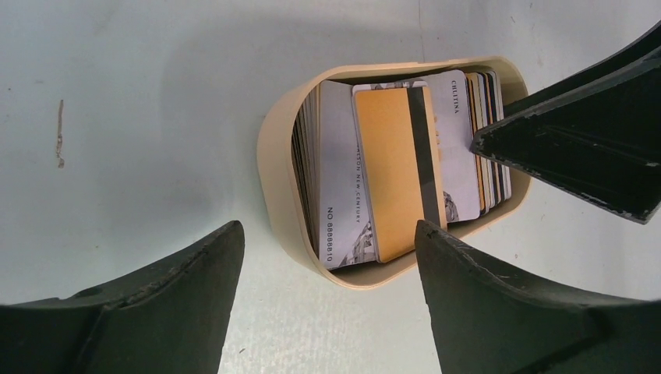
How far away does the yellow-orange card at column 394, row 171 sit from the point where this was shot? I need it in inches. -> 6.7 in
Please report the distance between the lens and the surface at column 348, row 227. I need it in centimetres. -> 15.8 cm
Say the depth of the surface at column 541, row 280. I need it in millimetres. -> 82 mm
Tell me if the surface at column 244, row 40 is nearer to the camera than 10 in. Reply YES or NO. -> YES
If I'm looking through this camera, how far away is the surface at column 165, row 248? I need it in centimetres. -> 14.7 cm
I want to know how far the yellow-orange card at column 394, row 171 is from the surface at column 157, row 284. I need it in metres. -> 0.122 m
